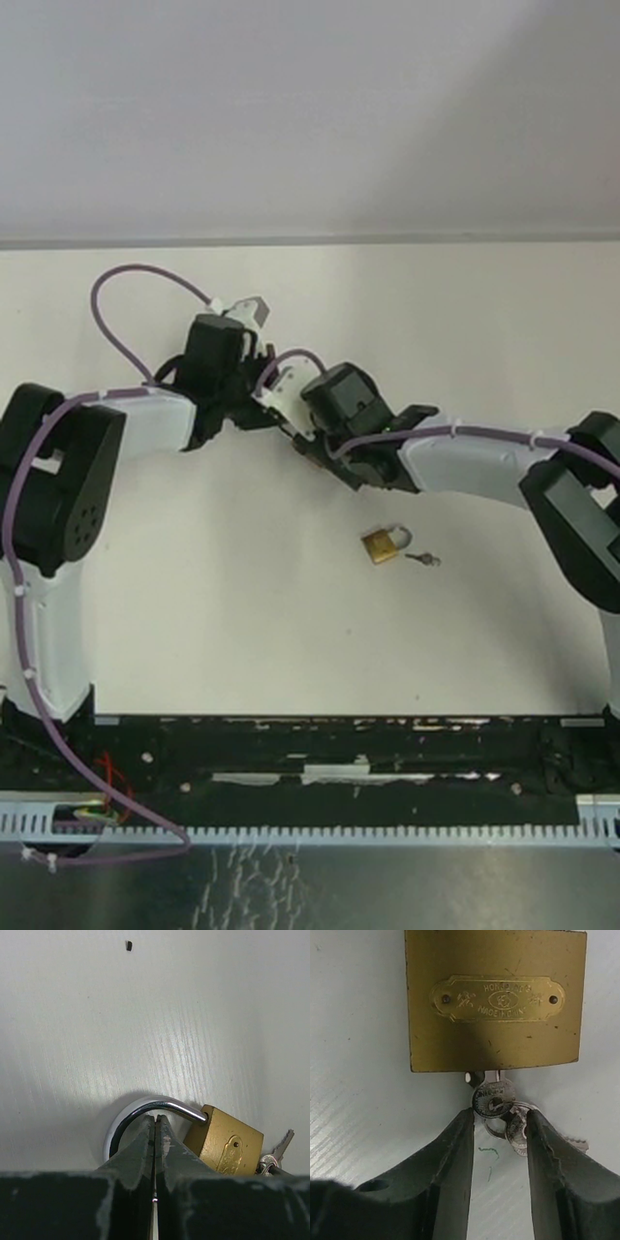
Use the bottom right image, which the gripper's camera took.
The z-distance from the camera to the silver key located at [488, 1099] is 0.148 m.
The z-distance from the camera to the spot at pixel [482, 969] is 0.122 m.
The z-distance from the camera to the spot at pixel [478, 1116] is 0.157 m.
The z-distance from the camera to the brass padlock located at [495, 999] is 0.126 m.
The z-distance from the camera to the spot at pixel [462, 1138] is 0.111 m.
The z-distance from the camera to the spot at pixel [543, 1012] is 0.131 m.
